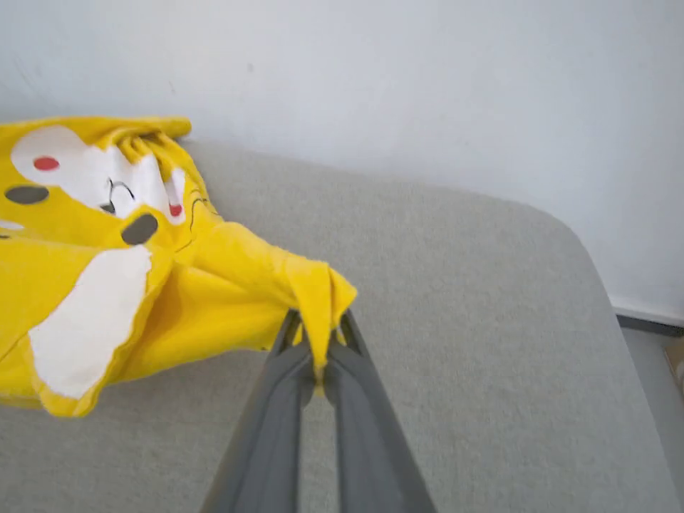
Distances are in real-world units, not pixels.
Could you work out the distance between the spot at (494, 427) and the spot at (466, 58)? 40.3 cm.
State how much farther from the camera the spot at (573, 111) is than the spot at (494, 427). 21.2 cm.
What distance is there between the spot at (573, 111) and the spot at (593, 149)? 6.5 cm.
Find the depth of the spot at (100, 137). 37.1 cm.
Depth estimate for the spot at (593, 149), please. 48.1 cm.
